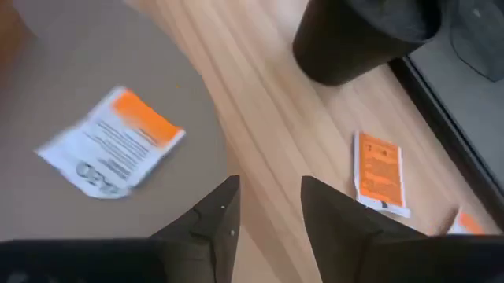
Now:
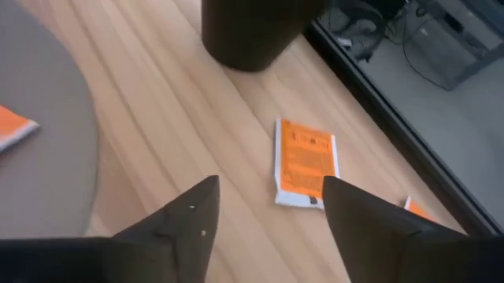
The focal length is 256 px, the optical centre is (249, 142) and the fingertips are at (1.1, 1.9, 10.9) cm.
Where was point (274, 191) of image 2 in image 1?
[354, 195]
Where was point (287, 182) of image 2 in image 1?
[364, 188]
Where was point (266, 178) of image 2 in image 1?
[347, 183]
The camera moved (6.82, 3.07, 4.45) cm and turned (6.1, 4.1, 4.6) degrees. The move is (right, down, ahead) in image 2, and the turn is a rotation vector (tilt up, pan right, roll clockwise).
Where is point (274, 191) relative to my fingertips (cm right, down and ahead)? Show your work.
Match in image 1: (354, 195)
Lens distortion: small
Without the rotation = (354, 195) rotated by (-6.1, -4.1, -4.6) degrees = (341, 214)
Shift in x = 341 − 274 = 67 px
Pixels from centre = 341 − 249 = 92 px
Depth = (focal length × move right − pixels from centre × move ahead) / shift = (256 × 6.82 − 92 × 4.45) / 67 = (1745.92 − 409.4) / 67 = 1336.52 / 67 = 19.9 cm
Right of the camera = (x − centre x) × depth / focal length = (274 − 249) × 19.9 / 256 = 1.9 cm
Down from the camera = (y − centre y) × depth / focal length = (191 − 142) × 19.9 / 256 = 3.8 cm
From the fingertips = (right, down, depth) − fingertips = (1.9, 3.8, 19.9) − (1.1, 1.9, 10.9) = (0.8, 1.9, 9.0) cm
Between the fingers? no
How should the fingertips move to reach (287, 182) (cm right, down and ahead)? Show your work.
Match in image 1: (364, 188)
Lens distortion: small
Without the rotation = (364, 188) rotated by (-6.1, -4.1, -4.6) degrees = (349, 206)
Shift in x = 349 − 287 = 62 px
Pixels from centre = 349 − 249 = 100 px
Depth = (focal length × move right − pixels from centre × move ahead) / shift = (256 × 6.82 − 100 × 4.45) / 62 = (1745.92 − 445) / 62 = 1300.92 / 62 = 21.0 cm
Right of the camera = (x − centre x) × depth / focal length = (287 − 249) × 21.0 / 256 = 3.1 cm
Down from the camera = (y − centre y) × depth / focal length = (182 − 142) × 21.0 / 256 = 3.3 cm
From the fingertips = (right, down, depth) − fingertips = (3.1, 3.3, 21.0) − (1.1, 1.9, 10.9) = (2.0, 1.4, 10.1) cm
Between the fingers? no
